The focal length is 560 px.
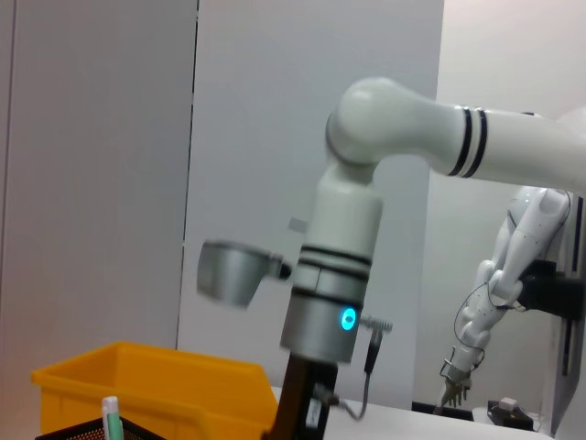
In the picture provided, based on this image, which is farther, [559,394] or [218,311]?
[559,394]

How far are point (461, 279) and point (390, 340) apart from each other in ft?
6.02

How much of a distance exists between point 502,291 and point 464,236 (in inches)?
30.97

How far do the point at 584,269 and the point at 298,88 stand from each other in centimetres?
139.9

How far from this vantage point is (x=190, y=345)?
0.97m

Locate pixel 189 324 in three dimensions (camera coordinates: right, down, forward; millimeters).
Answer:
(-168, 176, 966)

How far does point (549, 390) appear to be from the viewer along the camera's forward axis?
1950 millimetres

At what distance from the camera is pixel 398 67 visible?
2.851 feet

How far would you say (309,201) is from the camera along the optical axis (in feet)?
2.98

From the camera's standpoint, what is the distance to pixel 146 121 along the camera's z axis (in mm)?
804

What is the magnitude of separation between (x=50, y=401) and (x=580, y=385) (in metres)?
1.76

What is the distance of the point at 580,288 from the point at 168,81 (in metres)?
1.57

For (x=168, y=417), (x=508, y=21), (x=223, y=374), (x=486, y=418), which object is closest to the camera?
(x=168, y=417)

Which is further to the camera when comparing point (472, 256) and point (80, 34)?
point (472, 256)

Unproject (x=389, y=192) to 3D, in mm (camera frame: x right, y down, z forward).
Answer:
(162, -47, 880)

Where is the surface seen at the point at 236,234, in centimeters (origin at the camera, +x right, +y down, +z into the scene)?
(-8.5, 2.0, 94.0)

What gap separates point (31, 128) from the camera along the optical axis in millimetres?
585

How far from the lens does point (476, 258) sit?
2588 millimetres

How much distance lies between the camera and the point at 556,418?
1879mm

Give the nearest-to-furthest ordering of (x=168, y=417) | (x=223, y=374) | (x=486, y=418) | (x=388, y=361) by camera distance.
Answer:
(x=168, y=417) < (x=223, y=374) < (x=388, y=361) < (x=486, y=418)

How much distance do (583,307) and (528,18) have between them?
1.29 m

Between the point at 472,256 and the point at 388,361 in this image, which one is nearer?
the point at 388,361

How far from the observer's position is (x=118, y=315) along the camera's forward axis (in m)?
0.78
